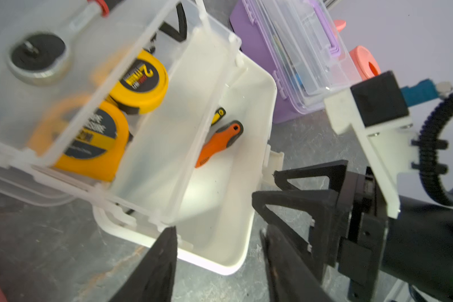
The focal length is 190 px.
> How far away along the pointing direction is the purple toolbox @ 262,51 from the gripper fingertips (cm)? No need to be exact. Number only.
32
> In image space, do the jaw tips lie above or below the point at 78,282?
Above.
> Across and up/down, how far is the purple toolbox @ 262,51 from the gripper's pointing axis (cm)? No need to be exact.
right by 9; up by 5
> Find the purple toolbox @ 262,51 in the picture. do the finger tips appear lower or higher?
Lower.
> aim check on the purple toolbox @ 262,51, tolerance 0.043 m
No.
